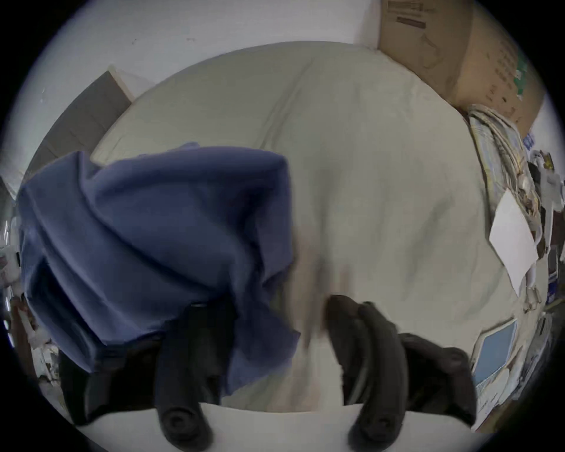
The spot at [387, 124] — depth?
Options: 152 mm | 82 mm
152 mm
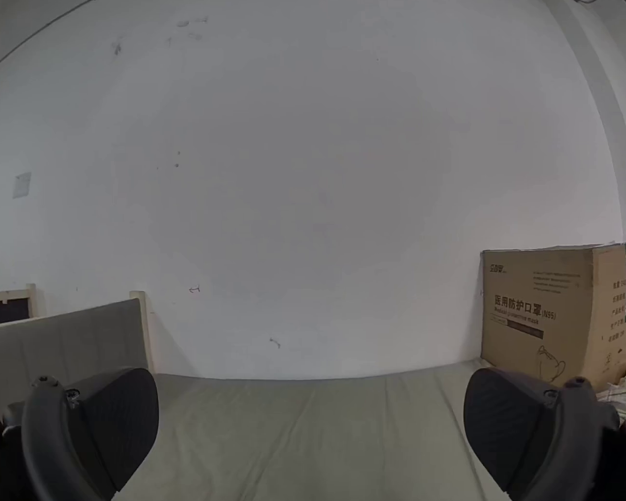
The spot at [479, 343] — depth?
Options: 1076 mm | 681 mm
1076 mm
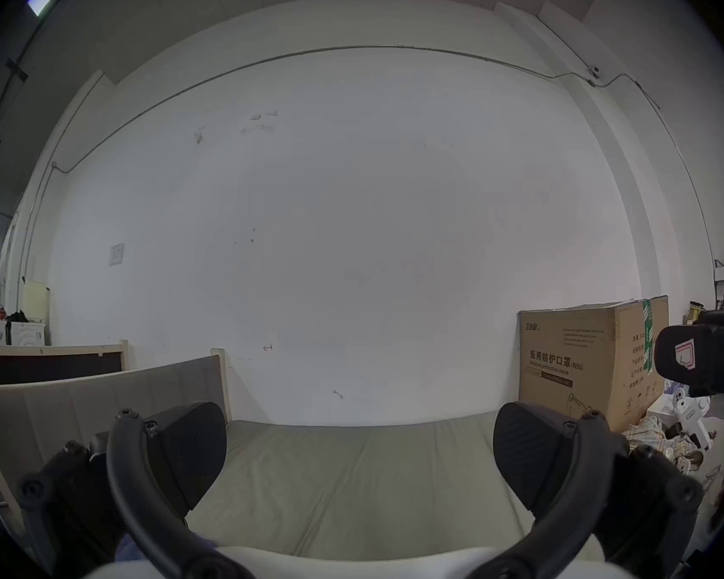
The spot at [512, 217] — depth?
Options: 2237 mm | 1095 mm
1095 mm
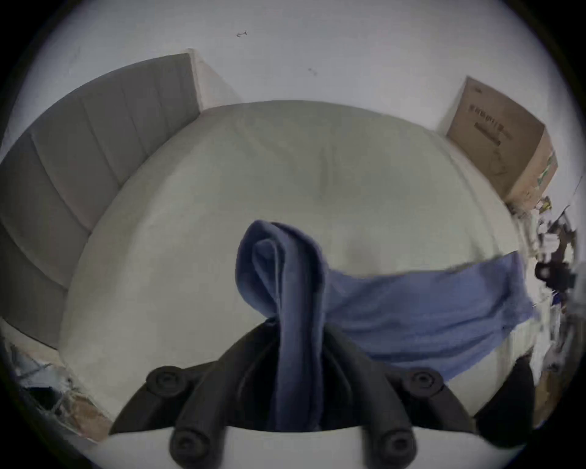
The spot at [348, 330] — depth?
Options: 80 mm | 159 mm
159 mm
